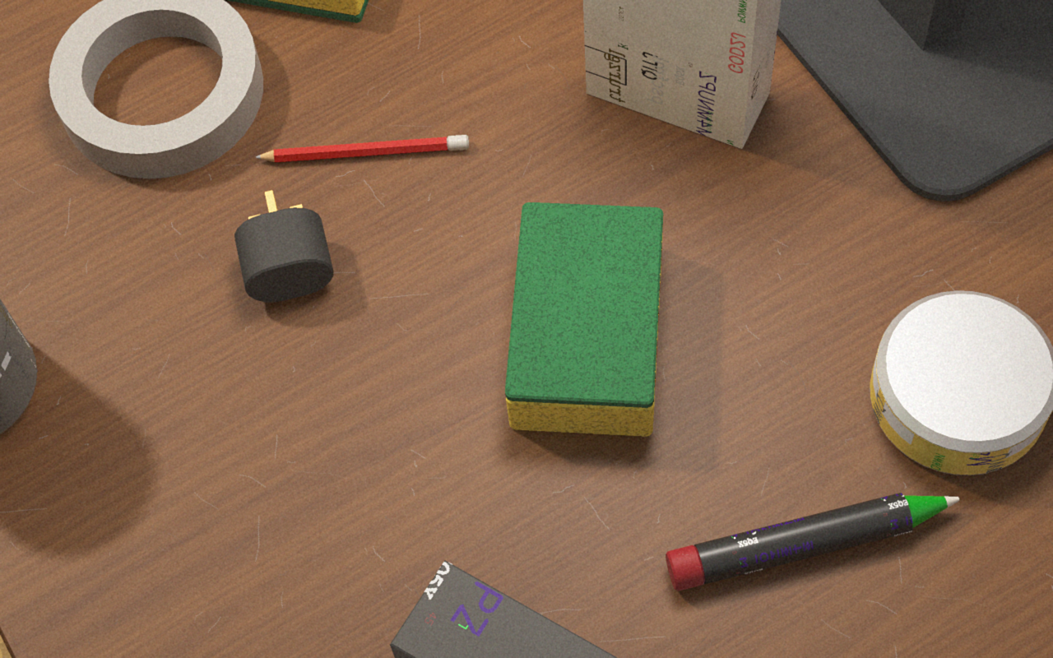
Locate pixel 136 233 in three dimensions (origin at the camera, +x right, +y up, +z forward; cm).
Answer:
(-20.4, 5.0, 93.9)

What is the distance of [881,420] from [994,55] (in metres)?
0.226

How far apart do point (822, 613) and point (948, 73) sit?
0.306 m

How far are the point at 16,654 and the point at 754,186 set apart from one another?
0.433 m

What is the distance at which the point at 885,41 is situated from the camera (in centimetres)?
96.0

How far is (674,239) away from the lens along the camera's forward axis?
3.022 feet

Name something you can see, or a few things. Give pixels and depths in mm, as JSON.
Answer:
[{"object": "marker", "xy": [800, 539], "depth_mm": 823}, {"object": "sponge", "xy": [585, 319], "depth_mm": 858}]

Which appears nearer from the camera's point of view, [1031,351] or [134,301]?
[1031,351]

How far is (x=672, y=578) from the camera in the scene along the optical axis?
82.7 centimetres

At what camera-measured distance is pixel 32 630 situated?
840mm

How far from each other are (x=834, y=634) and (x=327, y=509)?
9.68 inches

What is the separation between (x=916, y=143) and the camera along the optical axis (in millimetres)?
929

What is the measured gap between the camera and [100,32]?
0.971 meters

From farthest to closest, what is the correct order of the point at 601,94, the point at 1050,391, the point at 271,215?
1. the point at 601,94
2. the point at 271,215
3. the point at 1050,391

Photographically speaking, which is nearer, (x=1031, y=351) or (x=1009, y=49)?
(x=1031, y=351)

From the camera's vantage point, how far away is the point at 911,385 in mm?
838

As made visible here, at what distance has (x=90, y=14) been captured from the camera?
3.207 ft

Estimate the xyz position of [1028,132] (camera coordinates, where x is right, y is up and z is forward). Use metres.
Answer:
(0.260, 0.102, 0.929)
